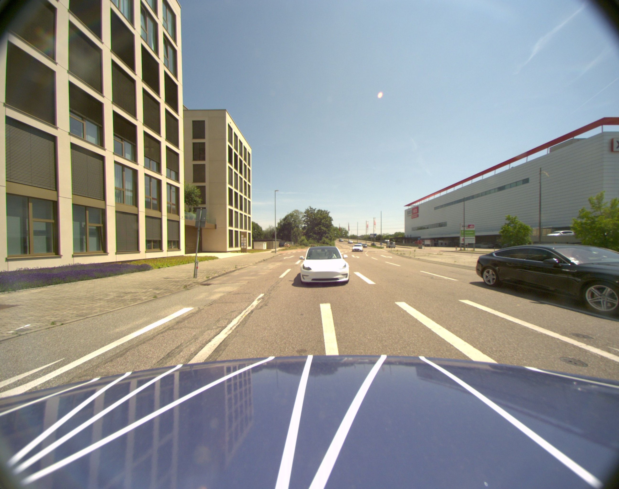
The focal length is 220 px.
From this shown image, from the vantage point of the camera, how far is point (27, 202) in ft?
35.9

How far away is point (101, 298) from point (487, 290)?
12904 millimetres

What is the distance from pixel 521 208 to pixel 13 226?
103406mm

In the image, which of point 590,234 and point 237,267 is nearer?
point 237,267

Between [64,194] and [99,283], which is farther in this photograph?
[64,194]

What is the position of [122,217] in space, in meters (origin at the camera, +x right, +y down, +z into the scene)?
(-13.89, -2.19, 16.01)

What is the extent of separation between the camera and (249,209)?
155 ft

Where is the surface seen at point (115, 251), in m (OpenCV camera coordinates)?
(-13.73, 0.31, 15.28)

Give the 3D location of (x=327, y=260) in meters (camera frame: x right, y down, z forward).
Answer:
(0.75, 0.60, 9.90)

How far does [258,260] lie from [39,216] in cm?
1476

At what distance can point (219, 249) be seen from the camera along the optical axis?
35260 mm

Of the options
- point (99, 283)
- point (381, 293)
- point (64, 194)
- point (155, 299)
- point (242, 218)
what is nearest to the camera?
point (381, 293)

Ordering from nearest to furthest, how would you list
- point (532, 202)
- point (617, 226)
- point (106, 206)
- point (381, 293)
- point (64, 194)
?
point (381, 293) < point (64, 194) < point (106, 206) < point (617, 226) < point (532, 202)

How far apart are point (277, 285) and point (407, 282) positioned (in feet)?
17.4

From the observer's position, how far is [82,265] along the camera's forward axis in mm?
13125

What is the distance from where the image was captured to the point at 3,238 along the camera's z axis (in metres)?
9.78

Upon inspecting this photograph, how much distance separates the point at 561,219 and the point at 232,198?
277ft

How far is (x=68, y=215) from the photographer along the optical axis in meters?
12.3

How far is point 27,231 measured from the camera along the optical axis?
38.7 ft

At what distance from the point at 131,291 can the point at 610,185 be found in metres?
88.7

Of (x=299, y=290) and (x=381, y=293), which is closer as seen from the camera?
(x=381, y=293)

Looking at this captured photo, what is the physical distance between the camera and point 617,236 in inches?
956

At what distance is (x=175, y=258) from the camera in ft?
65.2
